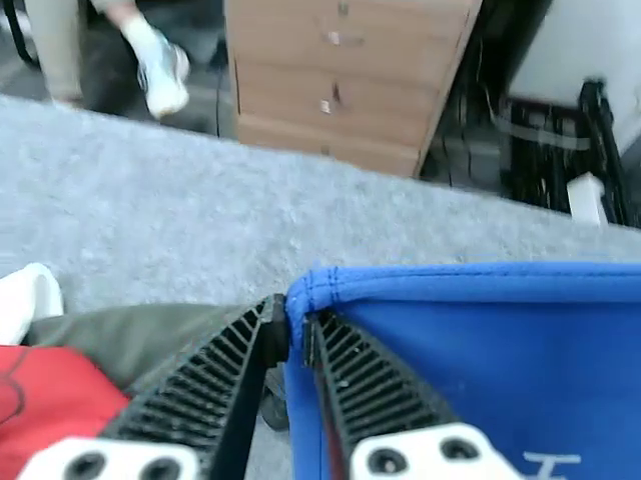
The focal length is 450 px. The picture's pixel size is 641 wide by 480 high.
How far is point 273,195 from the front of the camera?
411 mm

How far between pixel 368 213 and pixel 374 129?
2.273 ft

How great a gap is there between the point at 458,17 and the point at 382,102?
229mm

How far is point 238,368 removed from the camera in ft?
0.326

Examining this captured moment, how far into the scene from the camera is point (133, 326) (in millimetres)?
327

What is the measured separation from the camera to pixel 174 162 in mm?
437

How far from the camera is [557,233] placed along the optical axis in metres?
0.365

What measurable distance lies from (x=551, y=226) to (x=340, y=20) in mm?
654

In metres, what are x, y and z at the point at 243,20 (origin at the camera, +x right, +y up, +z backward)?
(-0.129, 0.432, -0.922)

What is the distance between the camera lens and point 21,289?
1.105 ft

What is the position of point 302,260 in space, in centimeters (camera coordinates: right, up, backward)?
(-0.4, -2.1, -36.8)

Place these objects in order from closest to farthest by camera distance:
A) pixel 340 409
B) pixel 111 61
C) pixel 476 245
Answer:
pixel 340 409
pixel 476 245
pixel 111 61

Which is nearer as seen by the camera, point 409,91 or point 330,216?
point 330,216

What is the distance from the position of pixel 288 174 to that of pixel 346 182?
54mm

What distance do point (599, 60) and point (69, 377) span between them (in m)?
1.268

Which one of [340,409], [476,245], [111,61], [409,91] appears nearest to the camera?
[340,409]

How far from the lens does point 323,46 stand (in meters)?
0.919

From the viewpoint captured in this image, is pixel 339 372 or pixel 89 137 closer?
pixel 339 372

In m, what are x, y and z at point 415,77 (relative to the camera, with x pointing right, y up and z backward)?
(0.216, 0.315, -0.917)

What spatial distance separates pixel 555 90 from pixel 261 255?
1125 millimetres

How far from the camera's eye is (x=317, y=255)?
0.370m

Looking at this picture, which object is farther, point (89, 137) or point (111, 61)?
point (111, 61)

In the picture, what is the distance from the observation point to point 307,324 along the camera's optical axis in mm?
119
